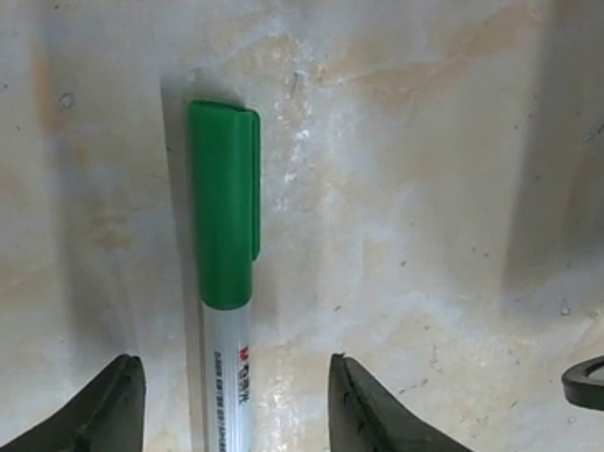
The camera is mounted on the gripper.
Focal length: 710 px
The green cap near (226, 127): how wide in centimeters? Approximately 1.2 cm
